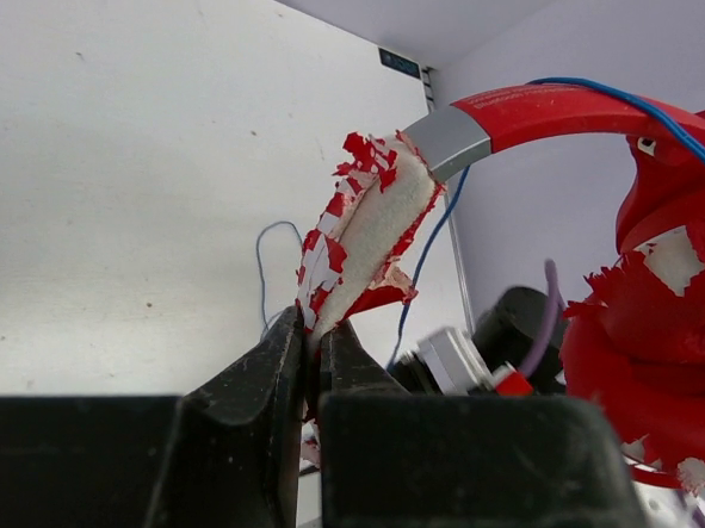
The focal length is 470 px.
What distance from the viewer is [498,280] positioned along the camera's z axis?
0.854 m

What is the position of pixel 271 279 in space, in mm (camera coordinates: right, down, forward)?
(-100, 19, 573)

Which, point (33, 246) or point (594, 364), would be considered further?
point (33, 246)

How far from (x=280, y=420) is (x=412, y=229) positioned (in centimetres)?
5.3

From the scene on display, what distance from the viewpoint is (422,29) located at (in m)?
0.807

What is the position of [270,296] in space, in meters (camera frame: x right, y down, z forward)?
(-0.100, 0.039, 0.567)

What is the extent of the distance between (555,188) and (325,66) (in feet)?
1.382

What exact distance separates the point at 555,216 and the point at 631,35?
28.2 cm

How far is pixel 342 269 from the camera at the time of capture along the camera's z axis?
111 mm

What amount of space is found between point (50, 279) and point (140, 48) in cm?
27.9

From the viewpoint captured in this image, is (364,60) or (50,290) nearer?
(50,290)

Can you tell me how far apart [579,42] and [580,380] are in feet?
2.466

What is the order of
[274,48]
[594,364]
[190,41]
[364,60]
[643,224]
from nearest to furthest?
[643,224] < [594,364] < [190,41] < [274,48] < [364,60]

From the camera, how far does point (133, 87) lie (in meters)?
0.501

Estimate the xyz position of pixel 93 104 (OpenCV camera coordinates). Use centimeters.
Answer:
(-26.7, -16.5, 47.0)

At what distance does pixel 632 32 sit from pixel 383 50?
38.1cm

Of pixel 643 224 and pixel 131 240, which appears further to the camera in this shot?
pixel 131 240

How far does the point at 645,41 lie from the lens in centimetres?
68.9

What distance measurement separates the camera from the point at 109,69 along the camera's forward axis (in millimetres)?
487

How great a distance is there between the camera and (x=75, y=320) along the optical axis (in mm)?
420

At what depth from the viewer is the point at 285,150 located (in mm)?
628

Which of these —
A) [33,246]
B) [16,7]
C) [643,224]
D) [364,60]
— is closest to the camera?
[643,224]

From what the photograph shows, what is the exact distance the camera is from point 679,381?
0.511 feet
